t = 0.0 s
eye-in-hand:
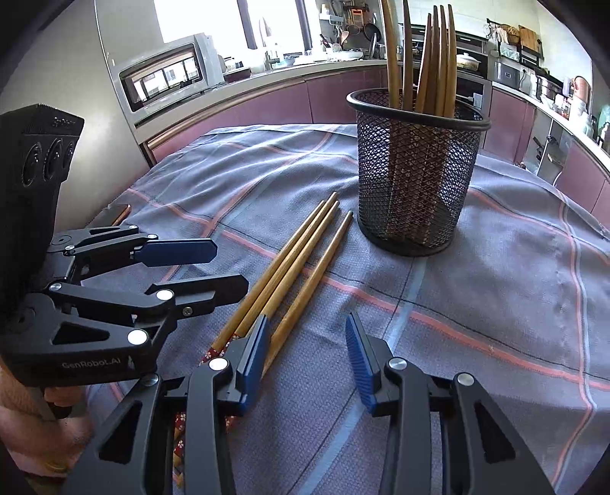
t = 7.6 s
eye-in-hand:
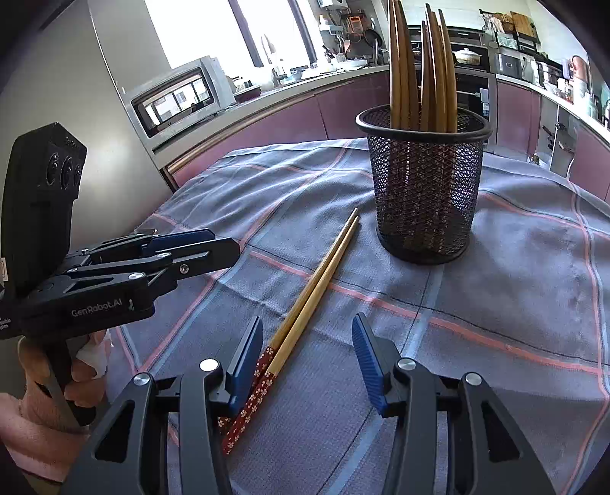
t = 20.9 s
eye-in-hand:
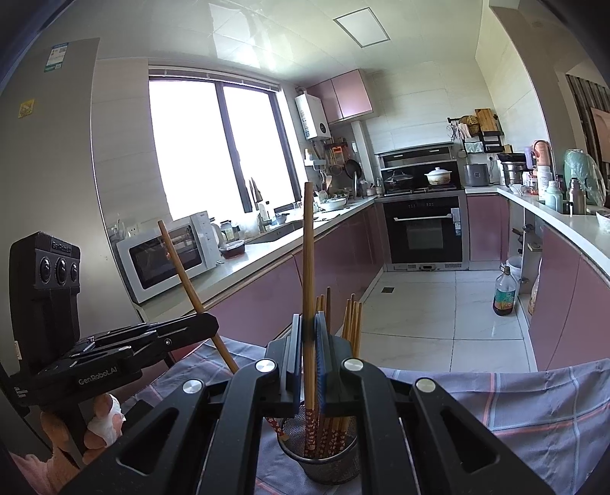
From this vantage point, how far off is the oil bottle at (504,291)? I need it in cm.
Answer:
115.6 cm
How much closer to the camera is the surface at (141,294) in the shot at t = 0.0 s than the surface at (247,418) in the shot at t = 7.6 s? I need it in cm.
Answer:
2.8 cm
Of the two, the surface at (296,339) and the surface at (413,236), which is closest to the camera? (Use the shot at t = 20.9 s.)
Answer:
the surface at (296,339)
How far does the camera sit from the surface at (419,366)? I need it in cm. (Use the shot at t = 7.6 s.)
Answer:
7.3 cm
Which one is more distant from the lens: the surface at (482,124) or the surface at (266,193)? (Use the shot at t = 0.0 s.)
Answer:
the surface at (266,193)
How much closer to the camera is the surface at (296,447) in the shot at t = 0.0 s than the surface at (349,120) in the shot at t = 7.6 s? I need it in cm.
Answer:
102.4 cm
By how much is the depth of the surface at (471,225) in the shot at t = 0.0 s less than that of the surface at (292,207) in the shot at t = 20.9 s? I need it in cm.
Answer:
210.6 cm
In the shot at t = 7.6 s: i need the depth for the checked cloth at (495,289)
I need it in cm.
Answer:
11.9 cm
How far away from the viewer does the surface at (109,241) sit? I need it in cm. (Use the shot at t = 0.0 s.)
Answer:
11.1 cm
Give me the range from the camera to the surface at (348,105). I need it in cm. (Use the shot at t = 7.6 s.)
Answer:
106.2 cm
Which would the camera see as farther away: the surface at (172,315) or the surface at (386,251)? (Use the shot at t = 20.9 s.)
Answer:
the surface at (386,251)
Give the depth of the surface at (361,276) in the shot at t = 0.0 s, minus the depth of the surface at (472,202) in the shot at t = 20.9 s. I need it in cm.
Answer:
-152.5 cm
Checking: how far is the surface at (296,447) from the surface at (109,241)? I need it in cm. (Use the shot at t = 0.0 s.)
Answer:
16.1 cm
